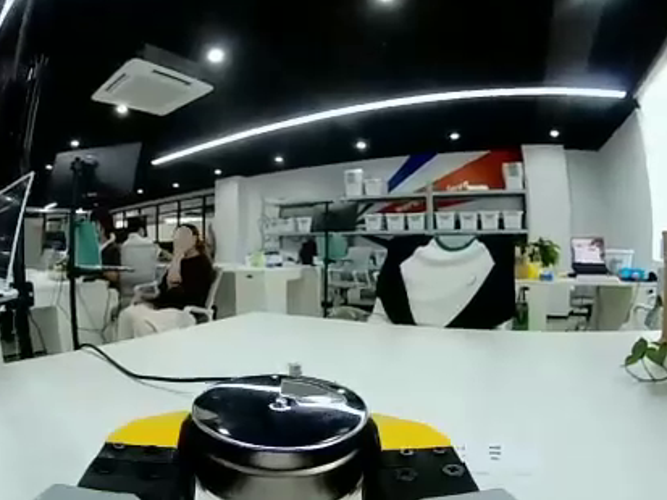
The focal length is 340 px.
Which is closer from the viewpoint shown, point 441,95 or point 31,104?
point 31,104

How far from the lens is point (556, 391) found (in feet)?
1.296

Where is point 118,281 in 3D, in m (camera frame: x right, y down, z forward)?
(-1.551, 0.222, 2.123)

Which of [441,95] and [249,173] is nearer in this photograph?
[441,95]

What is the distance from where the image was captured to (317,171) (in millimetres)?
5832

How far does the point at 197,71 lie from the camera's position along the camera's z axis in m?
2.742

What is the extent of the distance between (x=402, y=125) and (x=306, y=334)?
4708 millimetres

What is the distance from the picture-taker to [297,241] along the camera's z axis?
19.300 feet

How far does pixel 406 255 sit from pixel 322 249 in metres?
2.883

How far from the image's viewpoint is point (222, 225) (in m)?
5.616

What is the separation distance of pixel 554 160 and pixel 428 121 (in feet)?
6.517

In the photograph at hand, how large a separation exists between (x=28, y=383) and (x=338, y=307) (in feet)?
14.641

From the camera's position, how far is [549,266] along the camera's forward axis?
253.2 centimetres

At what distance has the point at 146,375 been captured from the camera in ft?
1.488

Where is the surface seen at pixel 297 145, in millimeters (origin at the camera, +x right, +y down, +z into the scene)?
(-568, -1773, 5596)

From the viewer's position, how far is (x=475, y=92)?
3013mm

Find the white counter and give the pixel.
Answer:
(575,425)

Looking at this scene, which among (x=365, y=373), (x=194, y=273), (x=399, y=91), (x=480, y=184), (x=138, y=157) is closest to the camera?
(x=365, y=373)
